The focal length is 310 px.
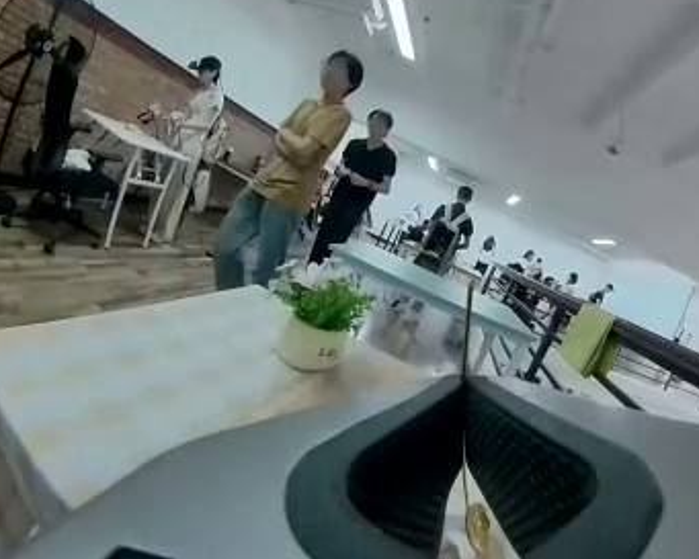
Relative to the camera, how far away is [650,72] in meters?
1.575

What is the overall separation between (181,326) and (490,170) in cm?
445.1

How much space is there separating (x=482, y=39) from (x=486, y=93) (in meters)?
1.076

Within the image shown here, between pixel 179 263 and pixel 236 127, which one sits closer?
pixel 179 263

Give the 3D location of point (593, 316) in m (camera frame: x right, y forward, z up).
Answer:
(0.971, 1.012, -0.190)

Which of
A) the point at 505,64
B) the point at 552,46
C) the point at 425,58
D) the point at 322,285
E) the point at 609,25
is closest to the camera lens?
the point at 322,285

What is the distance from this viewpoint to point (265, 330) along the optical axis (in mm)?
580

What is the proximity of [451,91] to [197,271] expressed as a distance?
13.015 feet

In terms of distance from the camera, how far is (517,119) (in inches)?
140.03

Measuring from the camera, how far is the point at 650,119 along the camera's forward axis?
213.9 cm

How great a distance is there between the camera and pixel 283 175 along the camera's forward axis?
1.493m

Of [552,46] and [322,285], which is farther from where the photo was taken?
[552,46]

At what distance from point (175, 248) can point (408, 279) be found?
80.03 inches

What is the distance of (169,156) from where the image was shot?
6.854 feet

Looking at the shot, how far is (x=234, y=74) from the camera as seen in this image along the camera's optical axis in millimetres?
3058

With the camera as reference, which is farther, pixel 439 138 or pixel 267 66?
pixel 439 138

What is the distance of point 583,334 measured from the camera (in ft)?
3.365

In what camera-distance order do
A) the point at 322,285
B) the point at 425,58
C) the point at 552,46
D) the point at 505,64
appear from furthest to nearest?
the point at 425,58
the point at 505,64
the point at 552,46
the point at 322,285

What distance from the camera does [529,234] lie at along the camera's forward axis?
4484 millimetres

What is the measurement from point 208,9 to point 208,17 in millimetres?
80

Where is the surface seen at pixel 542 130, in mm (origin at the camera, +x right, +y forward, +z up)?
(2639, 3444, 2118)

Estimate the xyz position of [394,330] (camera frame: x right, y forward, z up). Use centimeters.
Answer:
(39.2, 281.6, -46.9)

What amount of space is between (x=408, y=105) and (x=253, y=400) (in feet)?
15.496
